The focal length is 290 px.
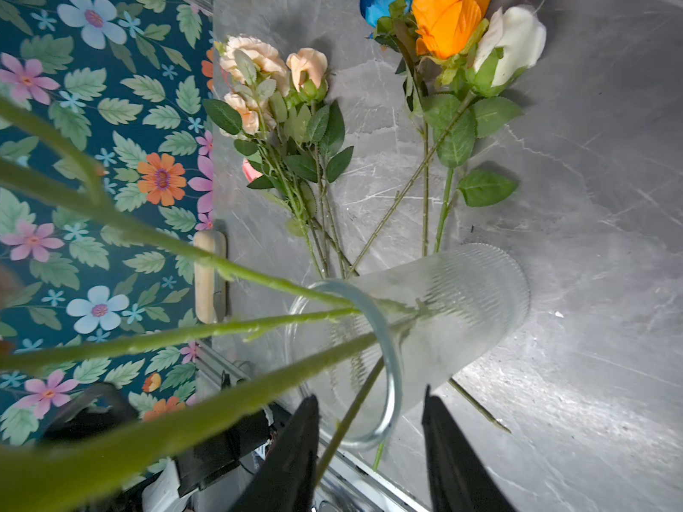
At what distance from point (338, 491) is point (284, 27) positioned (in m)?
0.664

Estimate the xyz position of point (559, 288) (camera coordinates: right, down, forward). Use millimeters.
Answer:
(181, 25, 223)

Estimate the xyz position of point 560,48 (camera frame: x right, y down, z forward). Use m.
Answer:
(0.177, -0.158, 0.212)

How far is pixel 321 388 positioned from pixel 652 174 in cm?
25.7

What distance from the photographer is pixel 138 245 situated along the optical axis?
655 millimetres

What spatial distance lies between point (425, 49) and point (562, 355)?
28.1 cm

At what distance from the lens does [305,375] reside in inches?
4.08

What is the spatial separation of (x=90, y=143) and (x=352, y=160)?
53.4 cm

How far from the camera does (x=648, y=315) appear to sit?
186 millimetres

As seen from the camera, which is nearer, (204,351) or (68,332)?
(68,332)

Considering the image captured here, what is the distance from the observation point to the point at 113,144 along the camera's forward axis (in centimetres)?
60.2

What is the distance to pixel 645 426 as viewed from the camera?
19.1 cm

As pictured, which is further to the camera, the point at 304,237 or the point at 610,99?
the point at 304,237

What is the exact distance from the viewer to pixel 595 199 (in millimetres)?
203

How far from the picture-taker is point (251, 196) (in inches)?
21.51

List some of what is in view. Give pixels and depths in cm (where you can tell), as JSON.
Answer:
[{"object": "white rose", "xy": [512, 39], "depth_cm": 20.1}, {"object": "clear vase", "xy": [463, 301]}, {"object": "grey tabletop", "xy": [628, 222], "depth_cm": 19.0}]

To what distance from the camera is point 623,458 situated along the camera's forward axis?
7.90 inches
